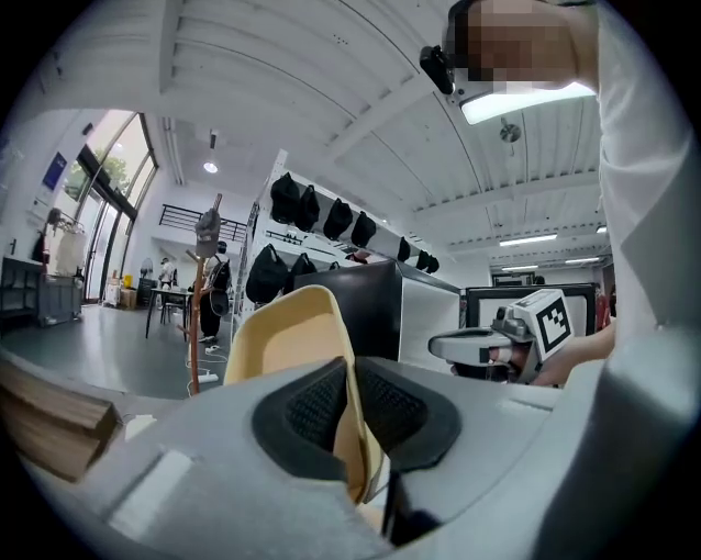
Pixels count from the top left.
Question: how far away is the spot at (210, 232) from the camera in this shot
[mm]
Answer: approx. 694 mm

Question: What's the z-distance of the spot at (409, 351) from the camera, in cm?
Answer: approx. 57.8 cm

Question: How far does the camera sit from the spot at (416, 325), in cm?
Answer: approx. 57.5 cm

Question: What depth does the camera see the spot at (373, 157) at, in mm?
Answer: approx. 1813 mm

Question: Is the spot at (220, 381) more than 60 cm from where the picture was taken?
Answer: yes

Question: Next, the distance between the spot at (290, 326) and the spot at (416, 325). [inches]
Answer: approx. 20.7 in

